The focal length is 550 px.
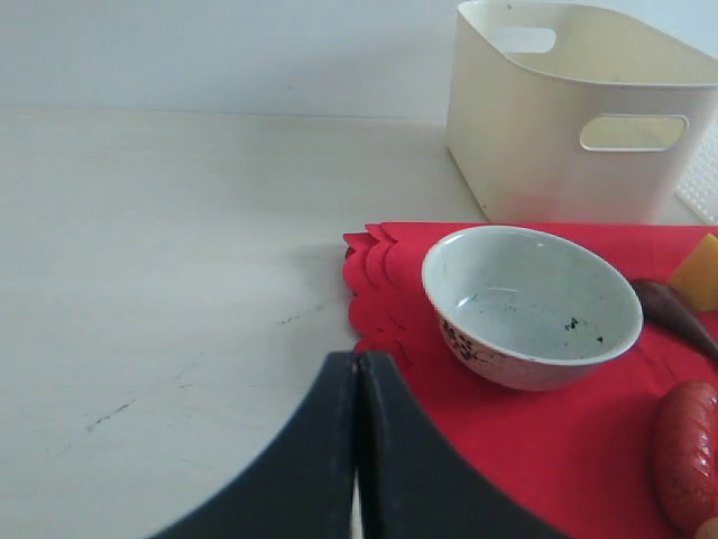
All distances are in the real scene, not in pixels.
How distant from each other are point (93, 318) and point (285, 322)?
128 millimetres

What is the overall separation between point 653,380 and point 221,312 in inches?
10.99

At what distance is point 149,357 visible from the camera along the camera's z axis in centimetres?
34.7

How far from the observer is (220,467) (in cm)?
28.9

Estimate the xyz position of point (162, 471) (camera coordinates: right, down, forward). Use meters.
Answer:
(-0.100, 0.116, 0.287)

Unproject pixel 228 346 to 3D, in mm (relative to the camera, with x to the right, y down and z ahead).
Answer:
(-83, 66, 357)

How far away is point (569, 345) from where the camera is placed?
33.9 centimetres

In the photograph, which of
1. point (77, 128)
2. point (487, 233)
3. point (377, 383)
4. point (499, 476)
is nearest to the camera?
point (377, 383)

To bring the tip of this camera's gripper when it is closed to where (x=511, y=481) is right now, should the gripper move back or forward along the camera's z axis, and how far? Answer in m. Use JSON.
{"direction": "forward", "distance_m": 0.162}

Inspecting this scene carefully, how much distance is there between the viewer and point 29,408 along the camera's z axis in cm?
31.5

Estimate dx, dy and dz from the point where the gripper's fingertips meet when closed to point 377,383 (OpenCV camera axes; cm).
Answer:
(0.2, -0.7, -2.0)

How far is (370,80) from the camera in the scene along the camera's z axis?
650 millimetres

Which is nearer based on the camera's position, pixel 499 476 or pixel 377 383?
pixel 377 383

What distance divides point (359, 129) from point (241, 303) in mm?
319

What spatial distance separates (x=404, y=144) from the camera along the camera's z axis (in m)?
0.614

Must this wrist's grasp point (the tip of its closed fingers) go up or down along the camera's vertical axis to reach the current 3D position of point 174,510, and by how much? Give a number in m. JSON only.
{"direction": "down", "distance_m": 0.097}

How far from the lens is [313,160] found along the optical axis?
1.889 feet

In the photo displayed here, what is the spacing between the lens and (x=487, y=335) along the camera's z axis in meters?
0.356

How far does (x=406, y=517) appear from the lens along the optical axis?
0.062 meters

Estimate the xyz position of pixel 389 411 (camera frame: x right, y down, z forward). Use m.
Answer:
(0.005, 0.027, 0.090)

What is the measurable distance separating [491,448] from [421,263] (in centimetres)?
15.4

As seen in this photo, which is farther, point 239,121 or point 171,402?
point 239,121

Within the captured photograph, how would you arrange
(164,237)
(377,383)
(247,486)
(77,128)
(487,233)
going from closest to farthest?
(247,486), (377,383), (487,233), (164,237), (77,128)

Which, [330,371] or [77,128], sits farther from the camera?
[77,128]

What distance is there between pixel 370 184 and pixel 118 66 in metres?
0.332

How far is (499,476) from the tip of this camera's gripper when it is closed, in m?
0.198

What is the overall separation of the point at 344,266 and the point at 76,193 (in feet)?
0.875
